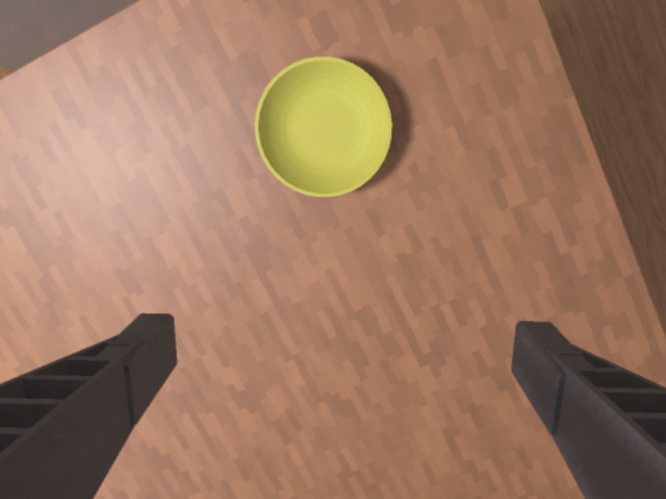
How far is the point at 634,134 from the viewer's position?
50.07 inches

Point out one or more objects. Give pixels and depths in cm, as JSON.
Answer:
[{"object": "bowl", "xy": [322, 127], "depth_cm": 41.4}]

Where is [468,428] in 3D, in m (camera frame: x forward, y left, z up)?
(0.480, -0.135, -0.177)

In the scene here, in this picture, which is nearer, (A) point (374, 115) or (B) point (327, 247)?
(A) point (374, 115)

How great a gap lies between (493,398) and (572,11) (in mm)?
1159

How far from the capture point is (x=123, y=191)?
0.446 m

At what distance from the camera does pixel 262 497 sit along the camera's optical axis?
51.8 centimetres

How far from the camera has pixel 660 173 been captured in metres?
1.292

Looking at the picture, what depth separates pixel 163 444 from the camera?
0.511 meters

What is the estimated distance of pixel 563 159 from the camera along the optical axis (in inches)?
16.11

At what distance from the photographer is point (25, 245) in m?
0.467

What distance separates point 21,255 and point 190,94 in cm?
23.2

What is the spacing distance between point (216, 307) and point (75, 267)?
14.2 cm

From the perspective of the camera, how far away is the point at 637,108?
1.254 metres

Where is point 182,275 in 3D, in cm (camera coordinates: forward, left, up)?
(46.2, 14.5, -2.4)

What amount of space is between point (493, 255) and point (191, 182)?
0.285 metres

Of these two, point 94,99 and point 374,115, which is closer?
point 374,115
